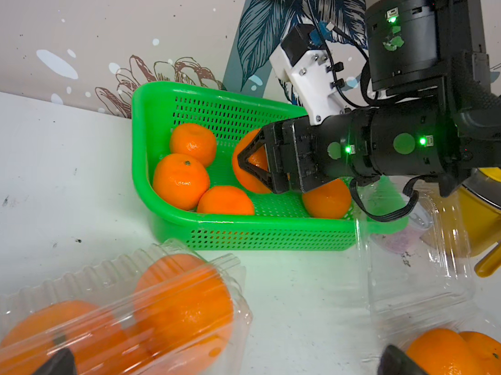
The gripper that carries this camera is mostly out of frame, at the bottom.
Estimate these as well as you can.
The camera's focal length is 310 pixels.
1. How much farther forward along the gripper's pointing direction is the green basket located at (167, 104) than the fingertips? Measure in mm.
approx. 419 mm
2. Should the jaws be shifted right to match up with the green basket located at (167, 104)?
nope
